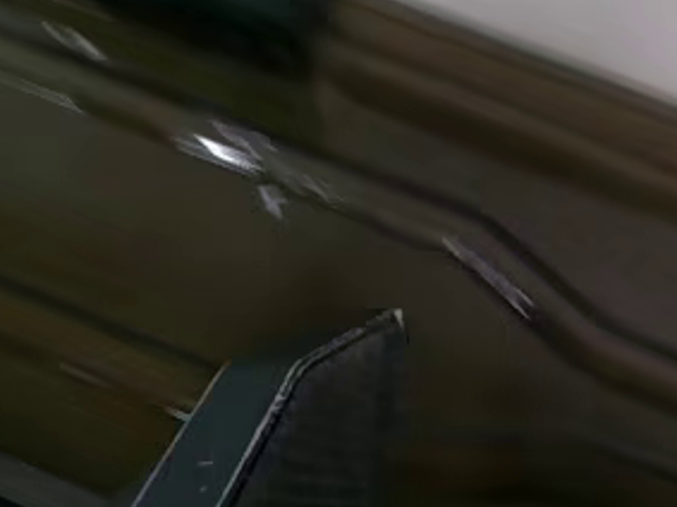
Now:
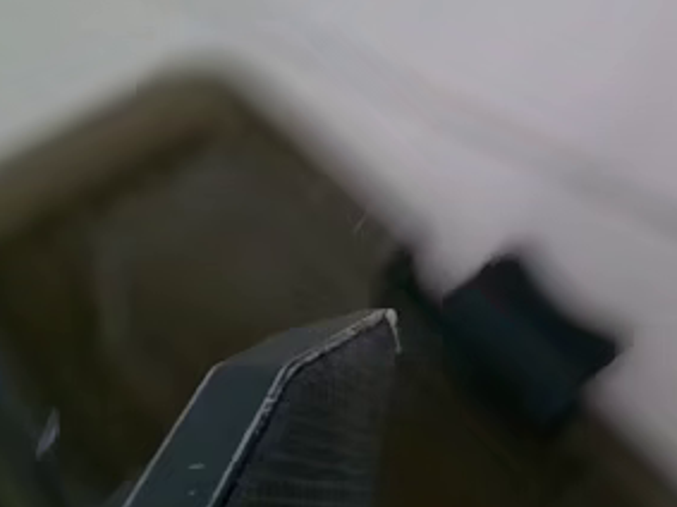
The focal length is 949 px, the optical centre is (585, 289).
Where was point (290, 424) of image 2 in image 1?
on the gripper
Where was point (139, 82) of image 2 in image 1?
out of view
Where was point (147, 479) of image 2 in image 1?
on the gripper
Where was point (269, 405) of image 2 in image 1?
on the gripper
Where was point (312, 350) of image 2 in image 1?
on the gripper
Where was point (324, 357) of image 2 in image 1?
on the gripper
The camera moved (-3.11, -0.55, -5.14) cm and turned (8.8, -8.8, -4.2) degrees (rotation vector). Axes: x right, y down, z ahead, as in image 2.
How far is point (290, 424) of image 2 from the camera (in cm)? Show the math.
Match in image 1: it moves with the camera, so can't triangulate
Estimated depth ≈ 7.3 cm
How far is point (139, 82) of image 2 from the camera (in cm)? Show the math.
Match in image 1: out of view, so can't triangulate
Estimated depth ≈ 23.0 cm
